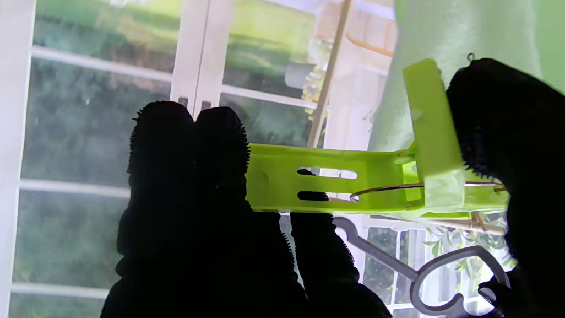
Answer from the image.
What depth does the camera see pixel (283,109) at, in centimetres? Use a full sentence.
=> The camera depth at pixel (283,109) is 58.6 centimetres.
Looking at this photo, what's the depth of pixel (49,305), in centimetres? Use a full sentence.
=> Pixel (49,305) appears at a camera distance of 53.9 centimetres.
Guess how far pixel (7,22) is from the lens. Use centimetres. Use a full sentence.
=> The camera is separated from pixel (7,22) by 48.3 centimetres.
